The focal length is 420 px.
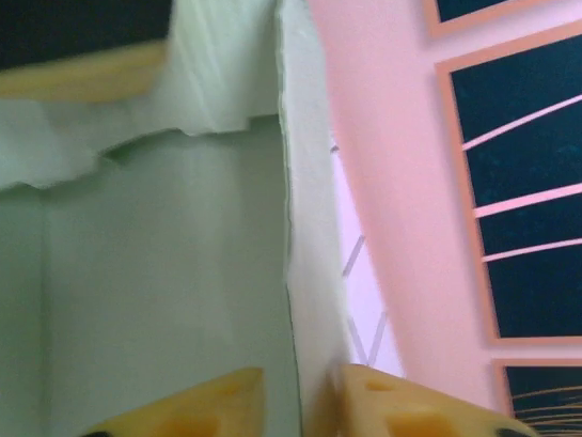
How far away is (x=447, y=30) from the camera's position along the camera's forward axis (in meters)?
0.38

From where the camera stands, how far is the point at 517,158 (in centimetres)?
40.1

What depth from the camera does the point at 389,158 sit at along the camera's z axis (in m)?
0.44

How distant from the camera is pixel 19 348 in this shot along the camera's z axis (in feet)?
0.41

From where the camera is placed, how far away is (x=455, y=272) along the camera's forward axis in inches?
18.53

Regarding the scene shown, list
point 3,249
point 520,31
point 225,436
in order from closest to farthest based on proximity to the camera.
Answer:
point 225,436 → point 3,249 → point 520,31

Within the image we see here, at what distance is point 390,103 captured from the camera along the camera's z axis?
0.42 m

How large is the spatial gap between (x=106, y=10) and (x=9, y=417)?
0.390 feet

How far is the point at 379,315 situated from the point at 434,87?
242 millimetres

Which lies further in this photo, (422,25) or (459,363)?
(459,363)

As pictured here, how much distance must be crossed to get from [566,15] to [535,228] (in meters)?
0.19

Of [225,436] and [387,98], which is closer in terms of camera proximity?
[225,436]

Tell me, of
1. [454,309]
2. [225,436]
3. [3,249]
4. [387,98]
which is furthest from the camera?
[454,309]

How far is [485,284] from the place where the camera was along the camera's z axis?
0.46 meters

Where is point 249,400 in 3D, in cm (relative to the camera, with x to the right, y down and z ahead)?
(-0.7, 3.2, 7.3)

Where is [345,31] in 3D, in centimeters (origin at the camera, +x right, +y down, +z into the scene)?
(5.2, -17.7, 40.4)

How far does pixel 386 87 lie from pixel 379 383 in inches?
14.85

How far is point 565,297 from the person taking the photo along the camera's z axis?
440 mm

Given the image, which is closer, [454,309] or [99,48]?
[99,48]

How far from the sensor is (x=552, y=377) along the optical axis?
48.5 cm

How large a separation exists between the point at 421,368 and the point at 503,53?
14.90 inches

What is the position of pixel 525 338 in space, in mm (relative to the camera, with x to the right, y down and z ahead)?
(270, 137, 476)

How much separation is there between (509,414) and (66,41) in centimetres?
62.2
